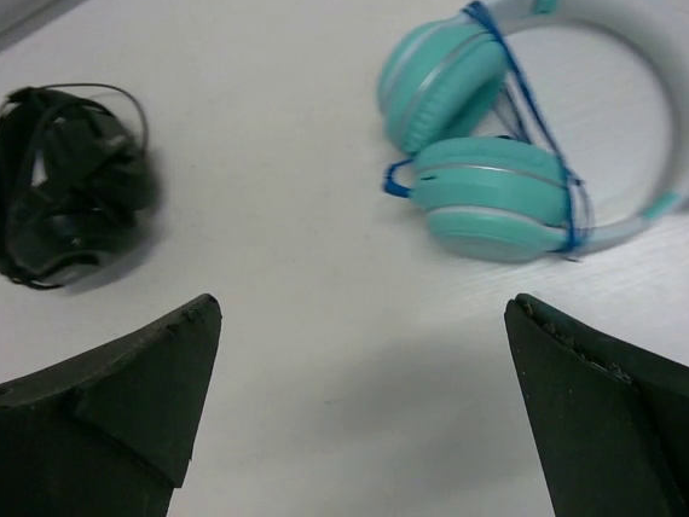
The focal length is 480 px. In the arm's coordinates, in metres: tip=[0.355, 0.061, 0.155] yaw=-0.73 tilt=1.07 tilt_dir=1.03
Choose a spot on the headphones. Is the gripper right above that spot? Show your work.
Headphones: at (50, 232)
Where the gripper would land: (450, 315)
Gap right in the image ≈ -0.257 m
Gap up in the image ≈ 0.057 m
Image right, in the arm's axes = (cos(yaw), sin(yaw)) = (cos(-0.73), sin(-0.73)) = (0.745, -0.667)
Image up, in the arm's axes = (-sin(yaw), cos(yaw)) = (0.667, 0.745)
Move = gap right × image right + gap up × image up = -0.257 × (0.745, -0.667) + 0.057 × (0.667, 0.745) = (-0.153, 0.214) m
Goal = tip + move = (0.355, 0.061) + (-0.153, 0.214) = (0.202, 0.275) m
Length of the move = √((-0.153)² + 0.214²) = 0.263 m
Lined up (within 0.02 m)? 0.263 ≥ 0.02, so no
